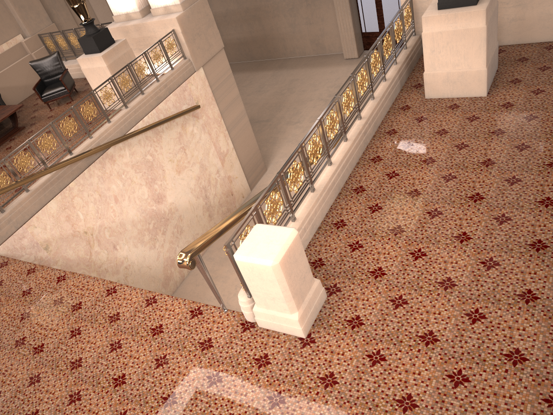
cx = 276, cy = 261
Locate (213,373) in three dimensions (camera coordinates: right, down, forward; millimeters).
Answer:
(-502, 877, 3763)

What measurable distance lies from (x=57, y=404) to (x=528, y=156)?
15.8ft

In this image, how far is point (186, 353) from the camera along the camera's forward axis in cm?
399

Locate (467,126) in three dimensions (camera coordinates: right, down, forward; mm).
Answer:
(2077, -1468, 5161)

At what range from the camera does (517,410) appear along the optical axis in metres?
2.90

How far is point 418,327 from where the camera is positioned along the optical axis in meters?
3.53

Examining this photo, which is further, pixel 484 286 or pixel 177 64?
pixel 177 64

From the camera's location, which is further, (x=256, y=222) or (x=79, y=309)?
(x=256, y=222)

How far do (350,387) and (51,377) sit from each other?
8.82ft

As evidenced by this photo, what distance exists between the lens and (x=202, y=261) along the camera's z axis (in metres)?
3.79

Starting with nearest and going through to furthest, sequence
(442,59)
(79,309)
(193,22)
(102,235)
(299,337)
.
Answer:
(299,337), (79,309), (442,59), (102,235), (193,22)

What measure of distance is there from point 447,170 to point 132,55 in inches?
245

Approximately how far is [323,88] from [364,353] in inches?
463

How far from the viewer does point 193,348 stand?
13.1 ft

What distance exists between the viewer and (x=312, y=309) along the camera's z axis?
3.79 metres

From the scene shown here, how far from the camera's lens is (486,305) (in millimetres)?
3495

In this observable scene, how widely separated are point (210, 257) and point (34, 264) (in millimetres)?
4296

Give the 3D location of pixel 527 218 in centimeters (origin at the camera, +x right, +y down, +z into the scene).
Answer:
(211, -37, 399)

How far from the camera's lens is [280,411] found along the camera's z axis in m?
3.35

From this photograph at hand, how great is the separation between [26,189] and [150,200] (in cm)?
219

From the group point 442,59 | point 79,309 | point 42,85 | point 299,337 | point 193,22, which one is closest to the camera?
point 299,337

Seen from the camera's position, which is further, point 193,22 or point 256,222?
point 256,222

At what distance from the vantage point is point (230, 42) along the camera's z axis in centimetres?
1687
